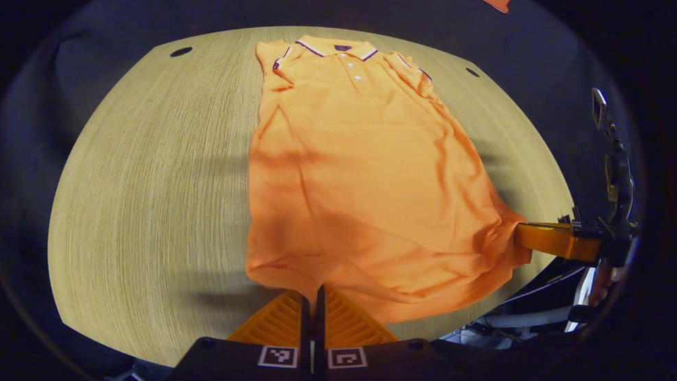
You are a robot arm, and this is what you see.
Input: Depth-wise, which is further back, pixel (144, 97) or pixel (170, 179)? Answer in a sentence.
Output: Pixel (144, 97) lies farther out.
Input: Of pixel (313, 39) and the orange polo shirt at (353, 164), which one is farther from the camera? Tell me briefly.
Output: Farther: pixel (313, 39)
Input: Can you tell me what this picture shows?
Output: An orange polo shirt lies spread on a light wood-grain table, with one gripper in front of it at the bottom of the view and another holding its lower right corner.
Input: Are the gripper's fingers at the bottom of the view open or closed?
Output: The gripper at the bottom looks closed, or very nearly so, with its two fingertips close together.
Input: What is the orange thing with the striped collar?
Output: It is a polo shirt.
